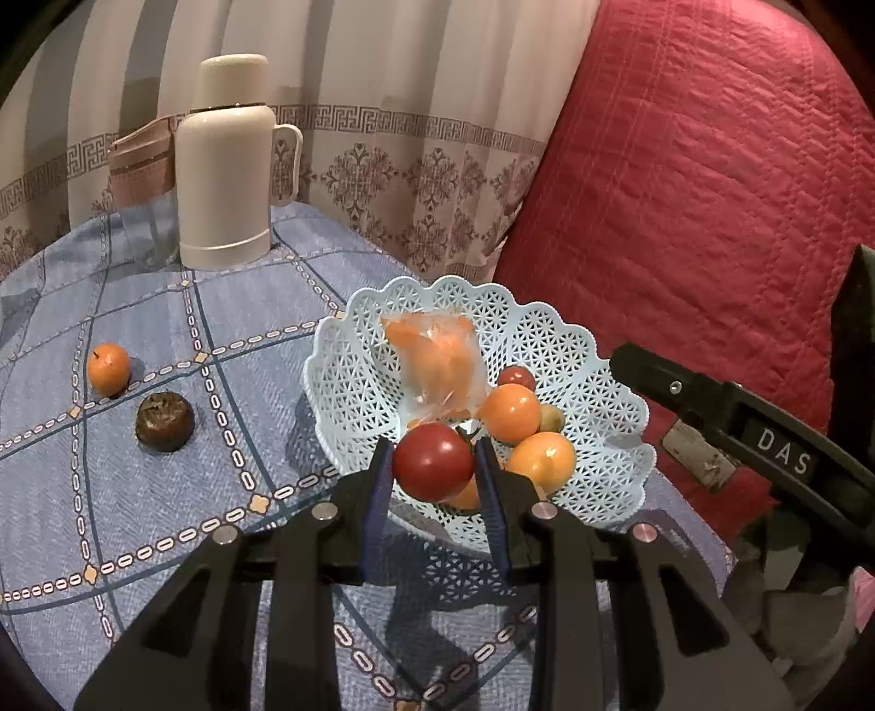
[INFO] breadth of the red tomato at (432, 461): 2.9 centimetres
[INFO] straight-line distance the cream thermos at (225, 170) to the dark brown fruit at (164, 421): 25.8 centimetres
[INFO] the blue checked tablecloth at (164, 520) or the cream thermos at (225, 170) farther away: the cream thermos
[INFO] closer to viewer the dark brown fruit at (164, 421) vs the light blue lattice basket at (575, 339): the dark brown fruit
